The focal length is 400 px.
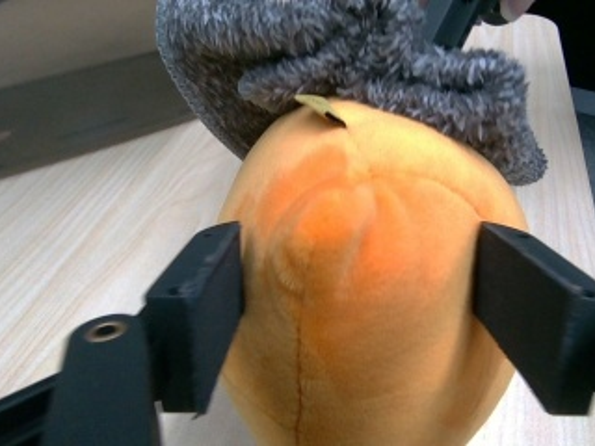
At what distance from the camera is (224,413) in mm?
175

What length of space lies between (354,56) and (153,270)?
16.4 centimetres

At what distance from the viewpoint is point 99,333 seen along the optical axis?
0.07 metres

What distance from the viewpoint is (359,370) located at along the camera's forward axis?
0.08 m

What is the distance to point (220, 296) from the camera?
0.08 m

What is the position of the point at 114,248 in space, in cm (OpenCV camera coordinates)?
(-10.4, 1.4, 23.6)

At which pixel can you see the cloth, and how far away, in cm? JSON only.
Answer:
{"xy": [367, 64], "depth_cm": 10.9}

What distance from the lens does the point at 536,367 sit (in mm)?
70

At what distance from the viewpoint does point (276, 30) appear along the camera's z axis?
11.3 cm

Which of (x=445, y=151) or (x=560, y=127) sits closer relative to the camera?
(x=445, y=151)

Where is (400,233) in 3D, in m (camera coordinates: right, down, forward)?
(0.021, 0.002, 0.082)

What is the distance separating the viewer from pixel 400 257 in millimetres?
80

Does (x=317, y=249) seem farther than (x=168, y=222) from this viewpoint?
No

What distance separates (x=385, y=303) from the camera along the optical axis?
80mm

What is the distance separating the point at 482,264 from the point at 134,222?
0.21m

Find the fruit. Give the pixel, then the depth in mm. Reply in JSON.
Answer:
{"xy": [361, 279], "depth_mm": 79}

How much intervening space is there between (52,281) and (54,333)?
33mm

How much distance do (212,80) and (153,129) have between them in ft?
0.62

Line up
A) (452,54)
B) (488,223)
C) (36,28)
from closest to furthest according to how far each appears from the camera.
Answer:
1. (488,223)
2. (452,54)
3. (36,28)
